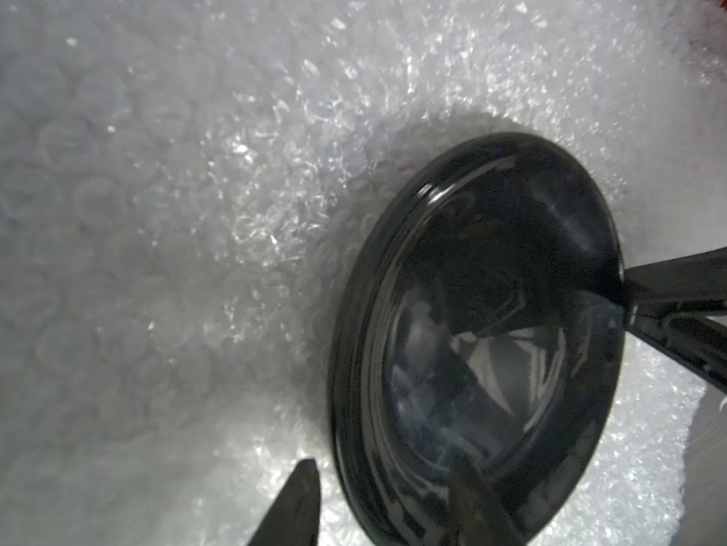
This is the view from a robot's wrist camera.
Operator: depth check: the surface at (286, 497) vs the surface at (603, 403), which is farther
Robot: The surface at (603, 403)
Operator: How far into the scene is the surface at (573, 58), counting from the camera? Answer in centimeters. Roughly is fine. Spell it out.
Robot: Sixteen centimetres
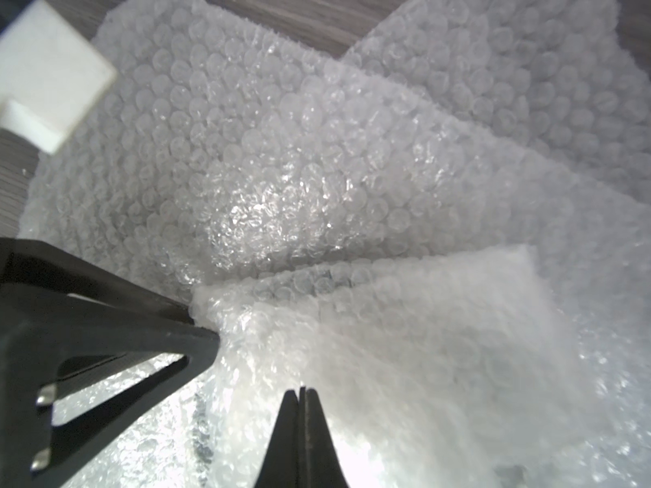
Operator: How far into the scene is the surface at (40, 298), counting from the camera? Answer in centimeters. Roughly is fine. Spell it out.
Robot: Seven centimetres
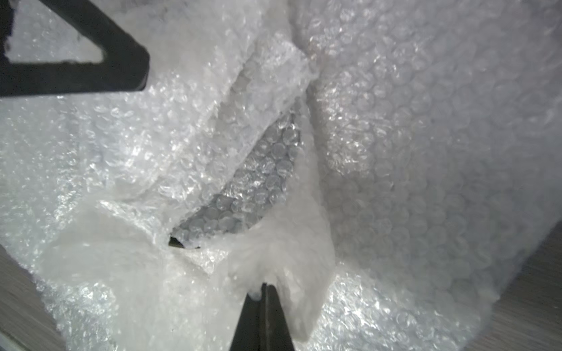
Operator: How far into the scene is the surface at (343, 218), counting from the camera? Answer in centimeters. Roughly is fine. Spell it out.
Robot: Fourteen centimetres
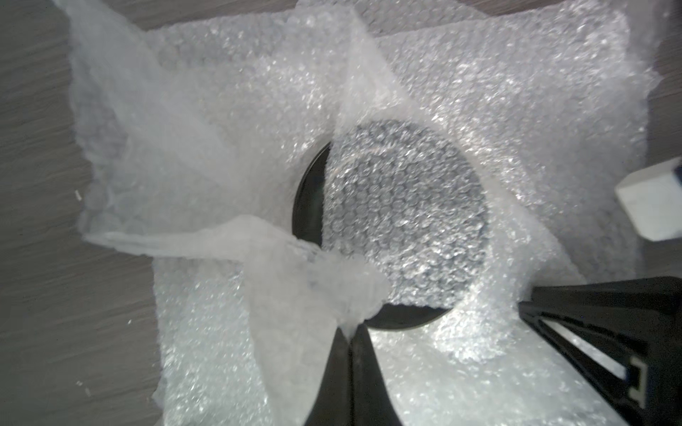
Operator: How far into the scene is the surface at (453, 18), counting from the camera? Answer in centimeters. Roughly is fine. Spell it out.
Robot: Twenty-one centimetres
